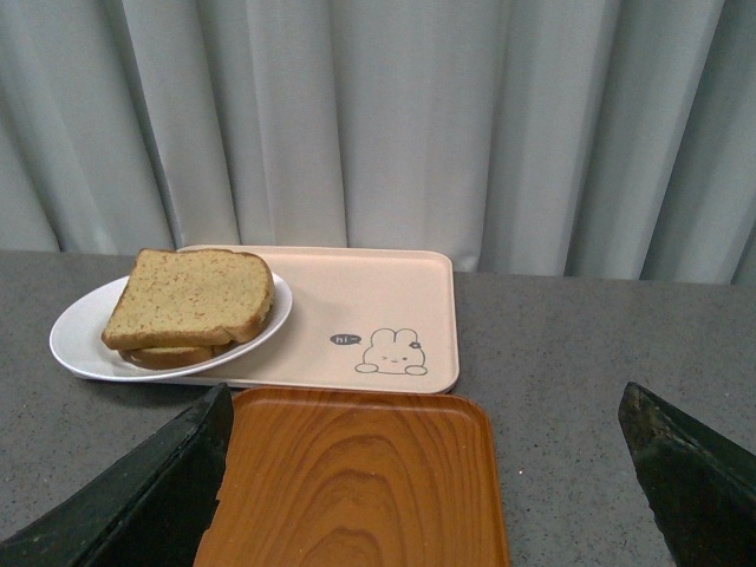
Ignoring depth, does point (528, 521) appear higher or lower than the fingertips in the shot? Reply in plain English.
In the shot, point (528, 521) appears lower than the fingertips.
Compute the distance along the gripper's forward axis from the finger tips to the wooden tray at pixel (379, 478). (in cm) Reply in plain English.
15.6cm ahead.
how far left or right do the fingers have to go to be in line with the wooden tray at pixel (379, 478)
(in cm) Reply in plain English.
0.8cm left.
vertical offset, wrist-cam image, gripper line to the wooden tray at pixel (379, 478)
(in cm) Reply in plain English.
Target offset 22.7cm down.
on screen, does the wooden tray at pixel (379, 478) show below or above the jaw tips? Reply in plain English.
The wooden tray at pixel (379, 478) appears below the jaw tips in the photo.
